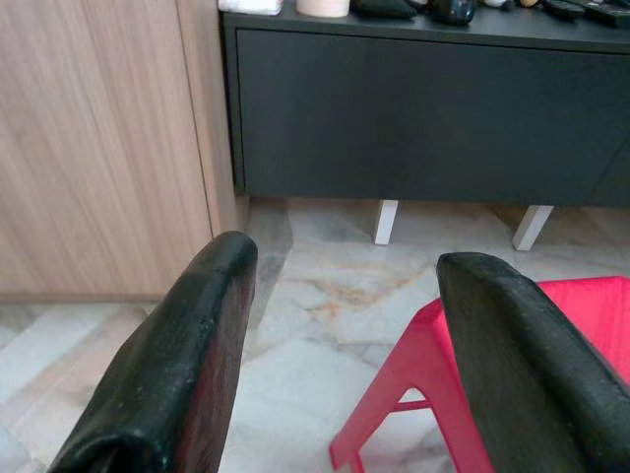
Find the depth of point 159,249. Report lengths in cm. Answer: 71.3 cm
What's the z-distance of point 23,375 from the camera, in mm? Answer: 741 mm
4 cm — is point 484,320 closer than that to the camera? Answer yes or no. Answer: no
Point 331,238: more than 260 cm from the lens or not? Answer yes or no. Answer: no
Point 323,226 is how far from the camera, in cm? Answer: 113.7 cm
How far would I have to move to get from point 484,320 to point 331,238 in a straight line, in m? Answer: 1.020 m
